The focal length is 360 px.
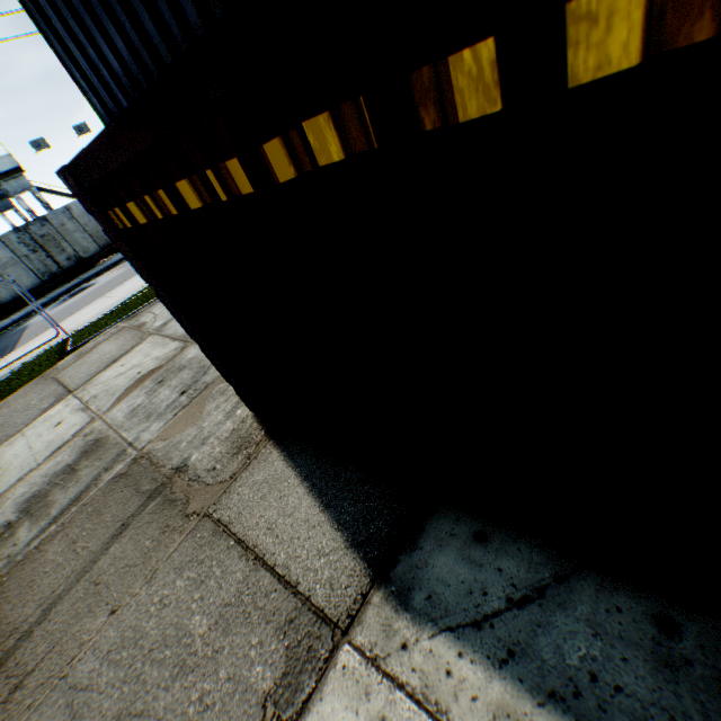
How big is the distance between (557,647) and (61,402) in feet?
29.6

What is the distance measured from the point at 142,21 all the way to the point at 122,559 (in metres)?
4.90

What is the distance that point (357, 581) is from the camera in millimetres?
2619

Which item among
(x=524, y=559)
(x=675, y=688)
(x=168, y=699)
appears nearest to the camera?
(x=675, y=688)

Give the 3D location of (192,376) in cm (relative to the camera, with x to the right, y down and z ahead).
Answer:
(-284, 28, 609)

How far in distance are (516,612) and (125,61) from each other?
5627 mm

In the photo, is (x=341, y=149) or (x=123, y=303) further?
(x=123, y=303)

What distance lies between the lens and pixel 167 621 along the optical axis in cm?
293

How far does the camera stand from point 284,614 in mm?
2635

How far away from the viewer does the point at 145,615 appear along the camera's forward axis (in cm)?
304

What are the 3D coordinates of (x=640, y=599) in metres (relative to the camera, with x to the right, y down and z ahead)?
(1.55, 1.33, 2.00)

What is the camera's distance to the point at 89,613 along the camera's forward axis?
10.7 feet

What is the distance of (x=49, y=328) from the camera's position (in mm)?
14461

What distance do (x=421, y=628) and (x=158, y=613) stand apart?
2.25 meters

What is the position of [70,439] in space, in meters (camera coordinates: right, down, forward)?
(-4.82, 1.32, 5.98)

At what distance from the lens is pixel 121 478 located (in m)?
4.65

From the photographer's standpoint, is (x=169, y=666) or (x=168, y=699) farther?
(x=169, y=666)

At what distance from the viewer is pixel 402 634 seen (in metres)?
2.28

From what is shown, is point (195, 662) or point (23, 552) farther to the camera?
point (23, 552)

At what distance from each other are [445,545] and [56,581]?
4.01 metres

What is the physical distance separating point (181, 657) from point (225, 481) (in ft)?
4.99

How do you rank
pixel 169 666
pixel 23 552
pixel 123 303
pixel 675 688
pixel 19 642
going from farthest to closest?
1. pixel 123 303
2. pixel 23 552
3. pixel 19 642
4. pixel 169 666
5. pixel 675 688

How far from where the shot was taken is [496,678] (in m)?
1.97
